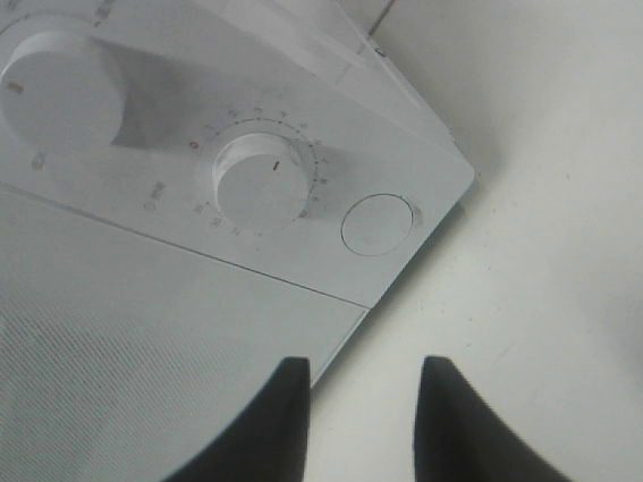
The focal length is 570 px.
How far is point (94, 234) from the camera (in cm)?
23.4
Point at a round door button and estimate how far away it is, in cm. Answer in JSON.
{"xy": [380, 222], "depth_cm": 26.5}
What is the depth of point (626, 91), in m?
0.235
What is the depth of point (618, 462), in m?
0.186
